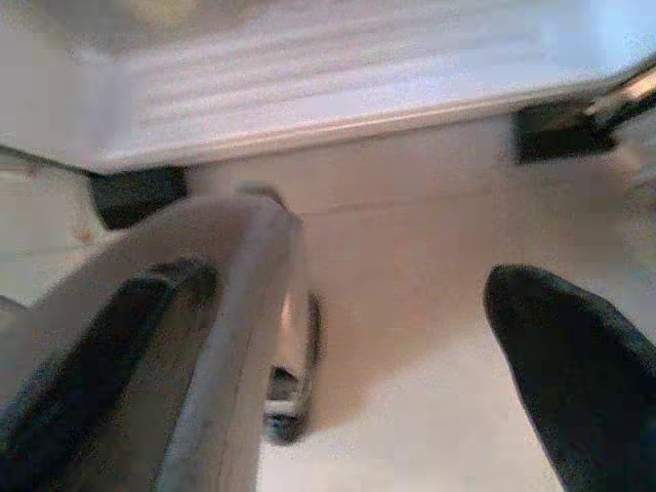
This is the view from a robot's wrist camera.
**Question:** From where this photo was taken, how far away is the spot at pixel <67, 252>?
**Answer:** That's 0.566 metres.

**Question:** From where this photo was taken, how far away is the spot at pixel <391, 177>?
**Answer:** That's 0.526 metres.

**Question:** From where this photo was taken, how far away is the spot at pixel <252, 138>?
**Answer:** That's 0.436 metres.

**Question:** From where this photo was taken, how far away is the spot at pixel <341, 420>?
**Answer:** That's 0.522 metres.

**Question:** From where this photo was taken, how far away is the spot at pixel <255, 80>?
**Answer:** That's 0.425 metres.

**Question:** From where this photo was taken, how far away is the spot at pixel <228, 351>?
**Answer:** That's 0.105 metres.

